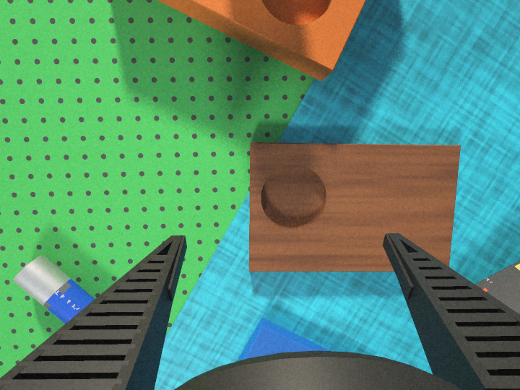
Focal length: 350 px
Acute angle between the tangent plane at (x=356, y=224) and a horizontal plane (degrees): 0
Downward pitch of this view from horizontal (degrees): 81
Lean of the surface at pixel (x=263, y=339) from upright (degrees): 90
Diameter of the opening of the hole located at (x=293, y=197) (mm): 35
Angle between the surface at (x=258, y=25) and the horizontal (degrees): 0
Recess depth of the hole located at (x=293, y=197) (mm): 6
